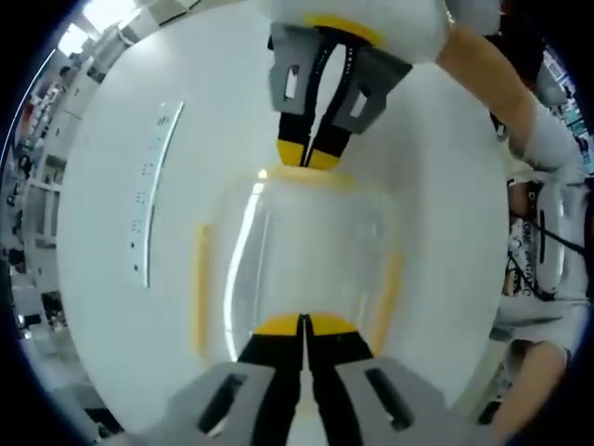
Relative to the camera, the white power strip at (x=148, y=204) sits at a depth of 20.8 cm.
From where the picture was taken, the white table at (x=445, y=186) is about 19.7 cm away.
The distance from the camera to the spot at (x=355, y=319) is 18.9 cm.
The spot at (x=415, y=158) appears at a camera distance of 20.1 cm.
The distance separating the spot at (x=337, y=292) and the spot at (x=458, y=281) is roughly 17.0 cm.
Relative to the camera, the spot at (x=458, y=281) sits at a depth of 18.7 cm.
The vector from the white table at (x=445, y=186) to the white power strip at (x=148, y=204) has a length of 39.5 cm.
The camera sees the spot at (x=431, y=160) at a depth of 20.0 cm.
